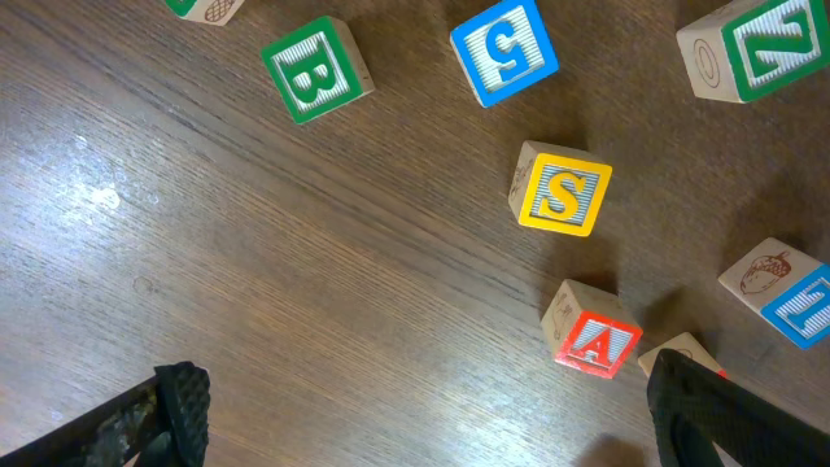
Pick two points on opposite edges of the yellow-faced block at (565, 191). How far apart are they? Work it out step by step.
True size ≈ 3.7 cm
Edge pixels: (513, 177), (601, 201)
Size in pixels = √((601 − 513)² + (201 − 177)²) = 91 px
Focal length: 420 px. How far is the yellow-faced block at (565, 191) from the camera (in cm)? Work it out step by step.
Depth = focal length × true size ÷ size in pixels = 420 × 3.7 ÷ 91 = 17.1 cm
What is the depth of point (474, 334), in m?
0.228
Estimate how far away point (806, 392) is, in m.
0.226
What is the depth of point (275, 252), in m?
0.218
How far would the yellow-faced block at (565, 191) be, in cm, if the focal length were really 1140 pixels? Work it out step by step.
Depth = focal length × true size ÷ size in pixels = 1140 × 3.7 ÷ 91 = 46.4 cm
